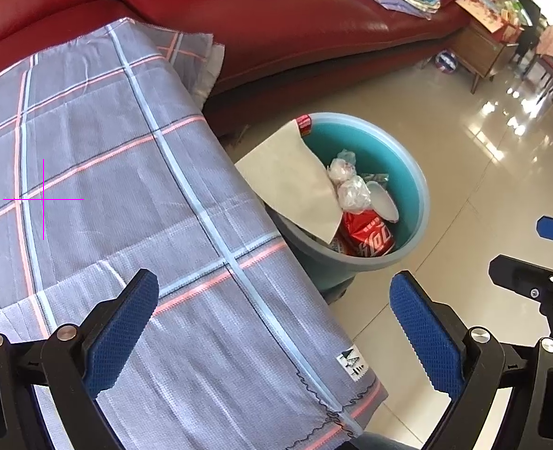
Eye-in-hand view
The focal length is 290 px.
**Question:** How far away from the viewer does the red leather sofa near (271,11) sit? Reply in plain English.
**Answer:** It's 58.3 centimeters away.

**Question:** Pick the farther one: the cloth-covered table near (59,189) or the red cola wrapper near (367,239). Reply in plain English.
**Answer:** It would be the red cola wrapper.

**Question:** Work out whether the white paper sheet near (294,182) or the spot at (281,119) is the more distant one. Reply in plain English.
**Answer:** It's the spot at (281,119).

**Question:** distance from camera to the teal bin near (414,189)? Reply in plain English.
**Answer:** I'd say 38.1 centimeters.

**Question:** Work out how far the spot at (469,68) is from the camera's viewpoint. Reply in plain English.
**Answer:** Close to 135.9 centimeters.

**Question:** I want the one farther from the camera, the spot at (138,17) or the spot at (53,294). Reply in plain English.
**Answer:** The spot at (138,17) is the farther one.

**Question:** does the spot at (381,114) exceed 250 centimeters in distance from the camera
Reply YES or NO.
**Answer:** NO.

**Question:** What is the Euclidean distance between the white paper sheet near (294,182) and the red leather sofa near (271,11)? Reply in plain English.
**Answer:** It comes to 54.2 centimeters.

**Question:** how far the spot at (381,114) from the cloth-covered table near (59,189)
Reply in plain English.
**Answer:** Roughly 117.7 centimeters in a straight line.

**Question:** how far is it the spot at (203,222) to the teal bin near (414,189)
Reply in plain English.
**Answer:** That's roughly 30.0 centimeters.

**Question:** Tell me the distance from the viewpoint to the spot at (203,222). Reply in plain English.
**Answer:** It's roughly 23.6 centimeters from the lens.

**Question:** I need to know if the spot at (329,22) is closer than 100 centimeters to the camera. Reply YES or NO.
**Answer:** YES.

